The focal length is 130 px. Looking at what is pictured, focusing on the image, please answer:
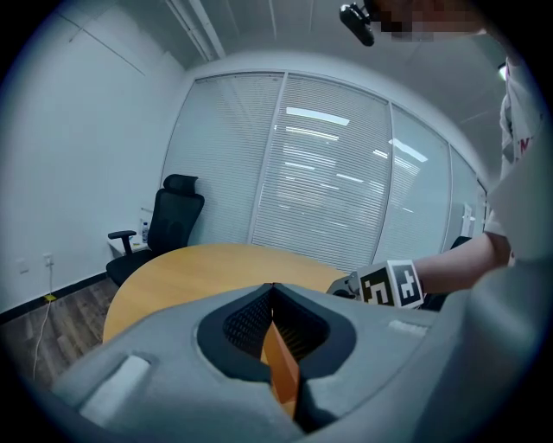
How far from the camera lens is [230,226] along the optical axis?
1119mm

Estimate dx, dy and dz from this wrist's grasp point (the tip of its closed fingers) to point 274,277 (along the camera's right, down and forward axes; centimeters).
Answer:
(-1.1, 20.1, 43.7)

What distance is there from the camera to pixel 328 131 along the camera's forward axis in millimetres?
956

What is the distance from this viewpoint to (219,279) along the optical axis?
442 mm

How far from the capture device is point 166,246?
0.929m

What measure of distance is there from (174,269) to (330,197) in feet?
3.597

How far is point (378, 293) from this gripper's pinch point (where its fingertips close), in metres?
0.134

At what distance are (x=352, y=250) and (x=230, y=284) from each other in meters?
1.029

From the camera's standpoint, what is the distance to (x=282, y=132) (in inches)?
39.08

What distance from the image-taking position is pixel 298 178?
101.9cm

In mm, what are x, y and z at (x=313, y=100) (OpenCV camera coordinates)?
(354, -1105, 936)

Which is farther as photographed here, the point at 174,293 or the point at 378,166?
the point at 378,166

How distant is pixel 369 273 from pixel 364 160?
46.67 inches

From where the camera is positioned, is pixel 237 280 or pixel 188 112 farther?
pixel 188 112

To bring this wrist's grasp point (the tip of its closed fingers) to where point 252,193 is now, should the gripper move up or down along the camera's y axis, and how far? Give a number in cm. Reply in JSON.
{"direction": "up", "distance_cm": 27.5}

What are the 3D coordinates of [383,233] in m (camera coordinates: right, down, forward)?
(0.975, 0.122, 0.977)

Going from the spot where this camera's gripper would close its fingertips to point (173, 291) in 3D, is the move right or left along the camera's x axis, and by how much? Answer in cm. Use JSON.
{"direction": "left", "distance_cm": 31.6}

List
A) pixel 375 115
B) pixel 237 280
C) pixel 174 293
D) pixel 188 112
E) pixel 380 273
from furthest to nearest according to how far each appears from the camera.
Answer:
pixel 188 112 → pixel 375 115 → pixel 237 280 → pixel 174 293 → pixel 380 273

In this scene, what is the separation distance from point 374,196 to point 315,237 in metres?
0.641

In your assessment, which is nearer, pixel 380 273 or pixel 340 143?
pixel 380 273

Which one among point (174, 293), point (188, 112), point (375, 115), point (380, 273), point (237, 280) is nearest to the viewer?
point (380, 273)

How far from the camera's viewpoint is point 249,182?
1069mm

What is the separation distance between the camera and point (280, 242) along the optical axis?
3.533 ft

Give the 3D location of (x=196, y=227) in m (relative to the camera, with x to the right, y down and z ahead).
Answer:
(-0.758, 0.080, 1.149)

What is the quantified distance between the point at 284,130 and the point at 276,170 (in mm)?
369

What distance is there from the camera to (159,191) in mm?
968
